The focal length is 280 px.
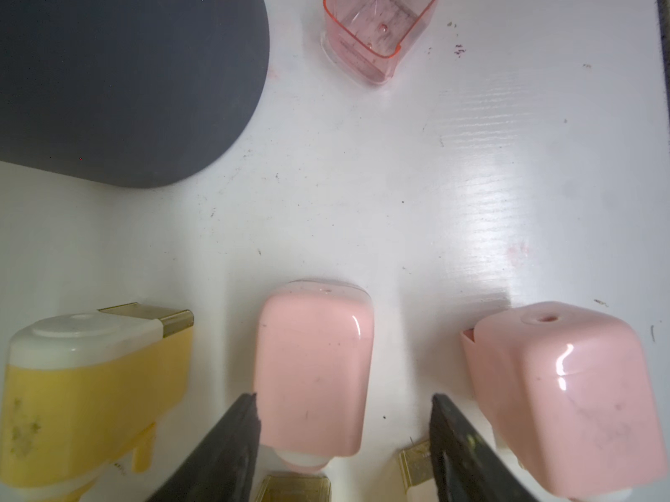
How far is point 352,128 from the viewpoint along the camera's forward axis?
197 mm

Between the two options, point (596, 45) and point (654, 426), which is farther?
point (596, 45)

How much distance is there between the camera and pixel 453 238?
19.0 cm

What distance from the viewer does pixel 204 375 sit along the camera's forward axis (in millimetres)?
205

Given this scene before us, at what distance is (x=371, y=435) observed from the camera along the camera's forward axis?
19.3 cm

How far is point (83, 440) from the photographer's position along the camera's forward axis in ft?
0.43

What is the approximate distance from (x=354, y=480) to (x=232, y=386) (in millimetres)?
105

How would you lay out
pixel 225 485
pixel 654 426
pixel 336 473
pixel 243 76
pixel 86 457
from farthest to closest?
pixel 336 473, pixel 243 76, pixel 86 457, pixel 654 426, pixel 225 485

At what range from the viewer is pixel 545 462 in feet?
0.38

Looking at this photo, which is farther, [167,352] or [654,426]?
[167,352]

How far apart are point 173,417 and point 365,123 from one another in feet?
0.79

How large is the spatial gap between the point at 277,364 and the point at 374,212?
0.11 meters

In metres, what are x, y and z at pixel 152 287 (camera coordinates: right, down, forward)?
(-0.132, 0.025, 0.209)

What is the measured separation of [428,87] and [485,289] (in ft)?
0.45

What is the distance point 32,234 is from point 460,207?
314 millimetres

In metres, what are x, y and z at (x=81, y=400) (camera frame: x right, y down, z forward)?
(-0.114, 0.063, 0.130)

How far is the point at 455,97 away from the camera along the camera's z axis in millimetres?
192

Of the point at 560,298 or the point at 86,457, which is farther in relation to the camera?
the point at 560,298

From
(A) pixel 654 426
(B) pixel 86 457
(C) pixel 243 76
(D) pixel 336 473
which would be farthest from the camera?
(D) pixel 336 473

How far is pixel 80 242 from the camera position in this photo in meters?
0.21

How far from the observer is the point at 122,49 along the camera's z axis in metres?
0.10

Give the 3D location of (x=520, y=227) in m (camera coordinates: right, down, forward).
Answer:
(0.127, -0.015, 0.187)

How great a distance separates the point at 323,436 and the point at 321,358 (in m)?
0.03
